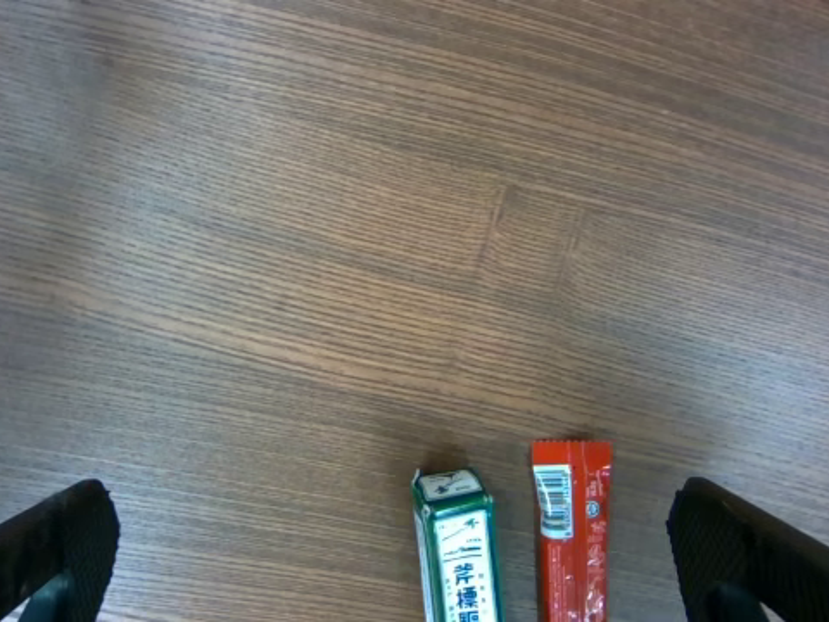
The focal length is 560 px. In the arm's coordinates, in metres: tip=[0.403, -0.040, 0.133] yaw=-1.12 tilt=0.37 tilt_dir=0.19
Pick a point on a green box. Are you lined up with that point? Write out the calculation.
Green box: at (455, 507)
Spot straight below the gripper: (360, 358)
Error right in the picture: about 0.036 m
Error up in the picture: about -0.055 m
Picture right, in the arm's axes = (cos(yaw), sin(yaw)) = (cos(-1.12), sin(-1.12)) = (0.436, -0.900)
Picture up, in the arm's axes = (-sin(yaw), cos(yaw)) = (0.900, 0.436)
Move = error right * picture right + error up * picture up = 0.036 * (0.436, -0.900) + (-0.055) * (0.900, 0.436) = (-0.034, -0.056) m
Target = tip + move = (0.403, -0.040) + (-0.034, -0.056) = (0.369, -0.096) m
Length of the move = sqrt((-0.034)^2 + (-0.056)^2) = 0.066 m
Lined up (within 0.02 m)? 0.066 >= 0.02, so no
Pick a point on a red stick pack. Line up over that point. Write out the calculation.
Red stick pack: at (570, 460)
Spot straight below the gripper: (360, 358)
Error right in the picture: about 0.092 m
Error up in the picture: about -0.046 m
Picture right, in the arm's axes = (cos(yaw), sin(yaw)) = (cos(-1.12), sin(-1.12)) = (0.436, -0.900)
Picture up, in the arm's axes = (-sin(yaw), cos(yaw)) = (0.900, 0.436)
Move = error right * picture right + error up * picture up = 0.092 * (0.436, -0.900) + (-0.046) * (0.900, 0.436) = (-0.001, -0.103) m
Target = tip + move = (0.403, -0.040) + (-0.001, -0.103) = (0.402, -0.143) m
Length of the move = sqrt((-0.001)^2 + (-0.103)^2) = 0.103 m
Lined up to begin with (within 0.02 m)? 0.103 >= 0.02, so no
